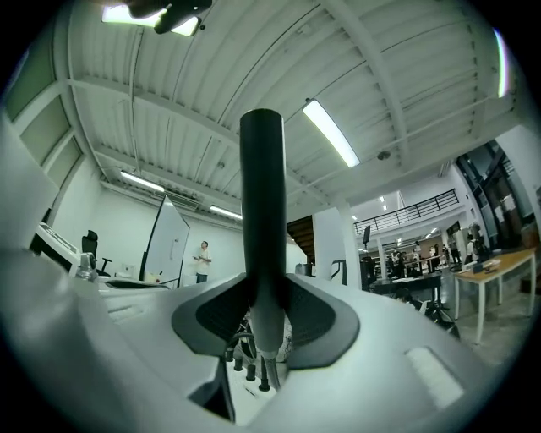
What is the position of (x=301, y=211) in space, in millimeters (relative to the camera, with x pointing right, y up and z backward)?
(901, 29, -3543)

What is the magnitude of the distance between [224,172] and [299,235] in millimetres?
3309

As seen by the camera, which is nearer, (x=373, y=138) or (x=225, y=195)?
(x=373, y=138)

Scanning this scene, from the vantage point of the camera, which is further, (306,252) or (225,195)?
(306,252)

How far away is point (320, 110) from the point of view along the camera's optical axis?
1.035 m

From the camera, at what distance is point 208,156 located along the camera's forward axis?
6.763 ft

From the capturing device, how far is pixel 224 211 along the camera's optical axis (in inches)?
129.11

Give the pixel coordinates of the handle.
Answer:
(260, 203)

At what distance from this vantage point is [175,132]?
155.6 centimetres

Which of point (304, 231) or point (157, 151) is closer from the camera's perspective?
point (157, 151)

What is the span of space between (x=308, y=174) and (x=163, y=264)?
2668mm

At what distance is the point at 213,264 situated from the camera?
12.315 feet

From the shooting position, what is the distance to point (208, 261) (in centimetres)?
356.4

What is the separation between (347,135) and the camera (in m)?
1.534

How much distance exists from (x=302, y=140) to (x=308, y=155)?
0.317m

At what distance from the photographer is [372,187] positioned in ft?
7.172

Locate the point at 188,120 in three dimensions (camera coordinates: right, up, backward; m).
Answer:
(-1.014, 1.154, -1.245)

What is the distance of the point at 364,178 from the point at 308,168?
1.314 m
